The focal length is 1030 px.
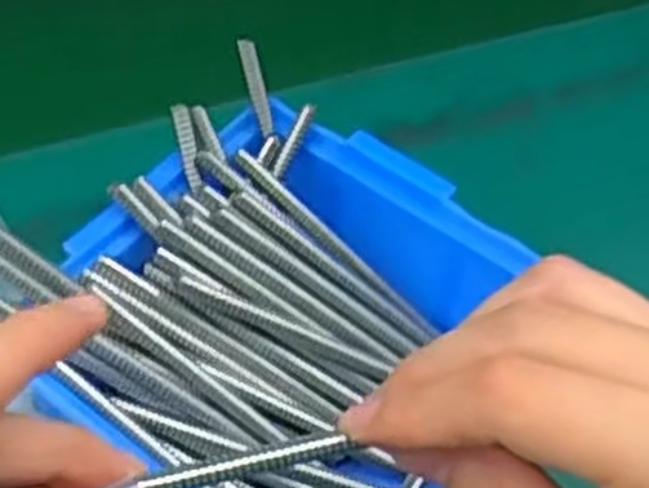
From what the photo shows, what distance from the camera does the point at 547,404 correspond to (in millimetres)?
194

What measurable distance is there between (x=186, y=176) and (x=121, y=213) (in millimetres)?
23

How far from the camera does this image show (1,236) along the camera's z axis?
0.280 m

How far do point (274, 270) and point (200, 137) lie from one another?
0.153 feet

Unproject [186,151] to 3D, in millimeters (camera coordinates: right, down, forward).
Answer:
(-42, -28, 317)

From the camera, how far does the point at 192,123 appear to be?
12.49 inches

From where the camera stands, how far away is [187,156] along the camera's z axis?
12.49 inches

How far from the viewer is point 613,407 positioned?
0.191 meters

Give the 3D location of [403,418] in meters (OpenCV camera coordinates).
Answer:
(0.016, 0.036, 0.212)

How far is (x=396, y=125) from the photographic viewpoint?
428 mm

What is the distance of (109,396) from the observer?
0.286 m

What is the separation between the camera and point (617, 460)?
18.7 centimetres

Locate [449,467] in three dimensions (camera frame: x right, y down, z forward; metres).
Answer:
(0.028, 0.049, 0.226)

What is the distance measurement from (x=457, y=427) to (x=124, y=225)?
144mm

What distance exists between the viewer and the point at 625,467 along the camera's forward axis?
187 mm

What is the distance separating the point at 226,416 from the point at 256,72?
0.357 feet

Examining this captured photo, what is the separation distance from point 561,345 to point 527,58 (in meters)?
0.268
